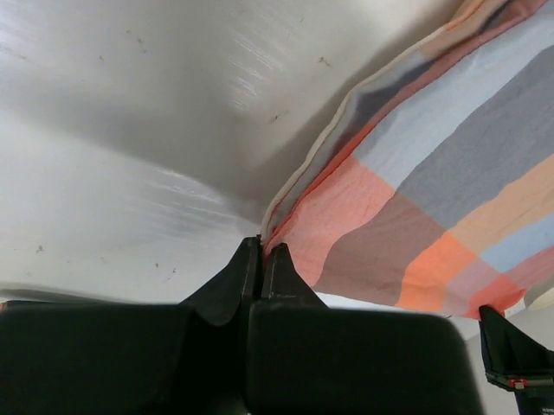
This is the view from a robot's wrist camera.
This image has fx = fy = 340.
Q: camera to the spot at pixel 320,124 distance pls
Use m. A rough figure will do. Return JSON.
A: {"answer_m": 0.14}
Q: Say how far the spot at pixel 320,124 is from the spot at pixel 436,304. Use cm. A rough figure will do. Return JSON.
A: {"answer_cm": 30}
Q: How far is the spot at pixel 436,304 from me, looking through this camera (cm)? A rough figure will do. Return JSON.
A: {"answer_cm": 36}
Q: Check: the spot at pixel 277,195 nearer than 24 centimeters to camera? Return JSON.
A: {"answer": true}
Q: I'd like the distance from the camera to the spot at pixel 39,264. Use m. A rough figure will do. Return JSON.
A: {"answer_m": 0.15}
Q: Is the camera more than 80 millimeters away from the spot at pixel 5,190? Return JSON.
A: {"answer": true}
